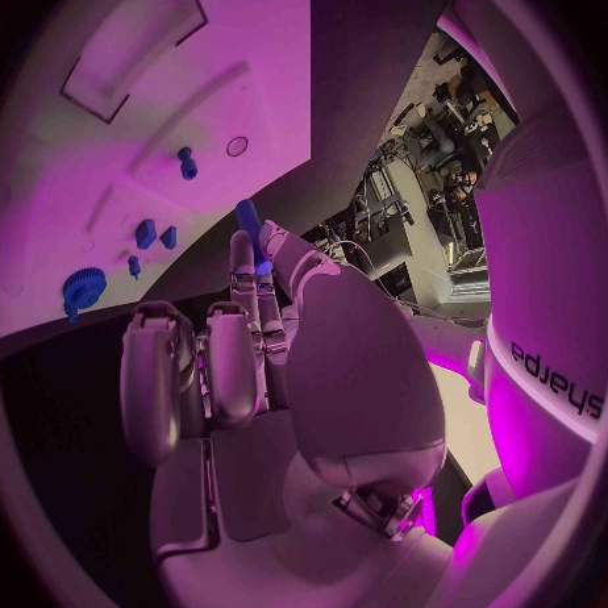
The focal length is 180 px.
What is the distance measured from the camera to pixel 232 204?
0.228 m

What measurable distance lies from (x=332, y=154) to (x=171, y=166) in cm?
24.3

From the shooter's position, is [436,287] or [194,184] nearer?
[194,184]

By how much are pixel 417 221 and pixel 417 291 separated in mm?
988

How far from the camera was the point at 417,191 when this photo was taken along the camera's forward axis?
247.3 centimetres

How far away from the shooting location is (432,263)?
2.676 metres

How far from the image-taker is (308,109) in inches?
5.65

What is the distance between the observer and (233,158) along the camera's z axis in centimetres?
14.8

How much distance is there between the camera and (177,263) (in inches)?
10.47

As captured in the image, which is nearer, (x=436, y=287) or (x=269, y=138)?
(x=269, y=138)

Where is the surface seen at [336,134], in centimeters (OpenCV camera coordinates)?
(4.7, -19.5, 20.8)

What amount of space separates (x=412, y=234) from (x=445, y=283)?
1026mm

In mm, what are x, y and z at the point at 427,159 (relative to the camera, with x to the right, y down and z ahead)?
(1602, -1497, 1675)

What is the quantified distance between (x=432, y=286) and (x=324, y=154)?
3.419 m

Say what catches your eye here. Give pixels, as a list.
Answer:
- blue peg [248,217]

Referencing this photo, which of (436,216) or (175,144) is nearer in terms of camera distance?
(175,144)

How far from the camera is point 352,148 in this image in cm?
25.9

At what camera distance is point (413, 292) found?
2800 mm
